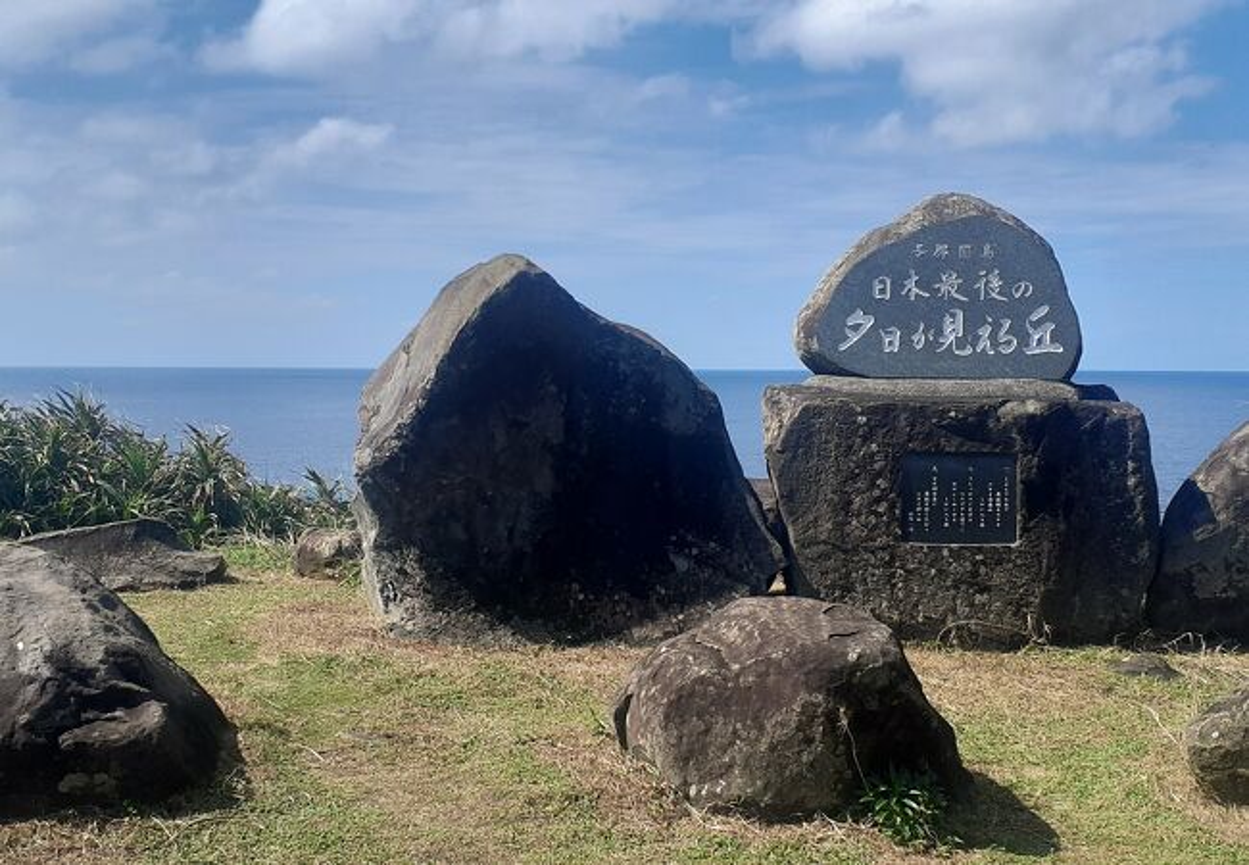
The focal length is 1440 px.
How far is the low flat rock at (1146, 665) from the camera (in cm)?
730.5
